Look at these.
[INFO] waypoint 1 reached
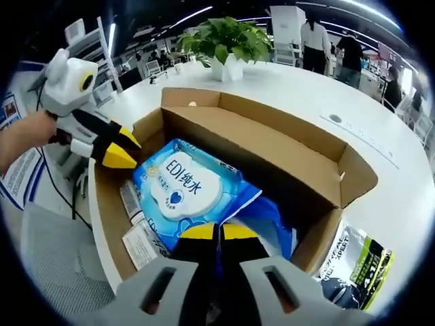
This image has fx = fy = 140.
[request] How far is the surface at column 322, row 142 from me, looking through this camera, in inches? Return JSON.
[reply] {"result_in": 7.5}
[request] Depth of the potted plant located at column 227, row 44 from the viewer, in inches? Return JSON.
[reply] {"result_in": 15.3}
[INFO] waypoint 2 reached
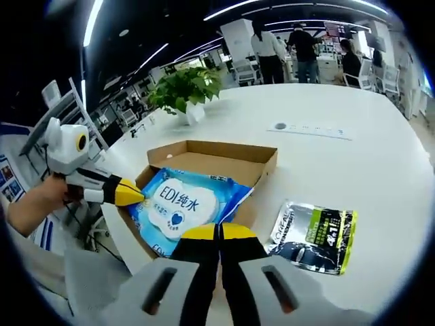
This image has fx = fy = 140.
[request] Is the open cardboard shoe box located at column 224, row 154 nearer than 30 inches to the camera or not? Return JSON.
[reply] {"result": true}
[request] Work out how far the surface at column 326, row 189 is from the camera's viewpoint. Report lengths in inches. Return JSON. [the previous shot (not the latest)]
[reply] {"result_in": 3.7}
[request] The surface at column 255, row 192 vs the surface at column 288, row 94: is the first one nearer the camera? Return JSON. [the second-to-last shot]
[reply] {"result": true}
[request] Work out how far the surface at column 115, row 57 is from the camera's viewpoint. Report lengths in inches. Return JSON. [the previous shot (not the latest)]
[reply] {"result_in": 139.7}
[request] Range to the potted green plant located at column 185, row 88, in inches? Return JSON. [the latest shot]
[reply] {"result_in": 22.6}
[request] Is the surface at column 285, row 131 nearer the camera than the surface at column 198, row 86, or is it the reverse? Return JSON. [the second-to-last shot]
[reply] {"result": "surface at column 285, row 131"}
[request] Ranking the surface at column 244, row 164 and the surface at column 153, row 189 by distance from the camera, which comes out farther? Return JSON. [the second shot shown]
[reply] {"result": "surface at column 244, row 164"}
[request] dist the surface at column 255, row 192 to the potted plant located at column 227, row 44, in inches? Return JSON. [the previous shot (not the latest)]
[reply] {"result_in": 20.5}
